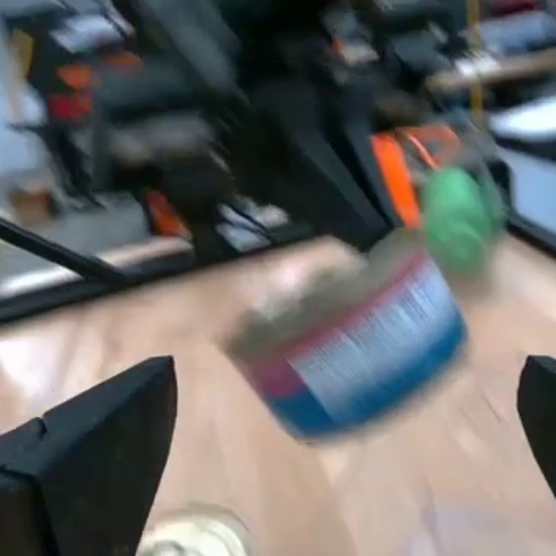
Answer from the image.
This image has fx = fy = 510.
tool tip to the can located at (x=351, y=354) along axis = 3.8 cm
